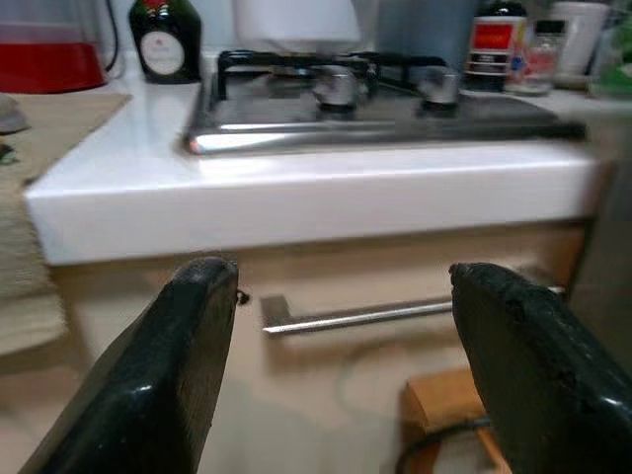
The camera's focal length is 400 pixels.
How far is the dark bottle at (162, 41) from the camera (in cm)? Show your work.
Actual size ≈ 8.5 cm
Edges: (135, 41), (199, 41)
Size in the image = 199 - 135 = 64 px
Distance = focal length · actual size / size in the image = 400 · 8.5 / 64 = 53.1 cm
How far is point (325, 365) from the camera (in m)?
0.278
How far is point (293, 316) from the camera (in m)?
0.234
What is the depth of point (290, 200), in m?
0.204
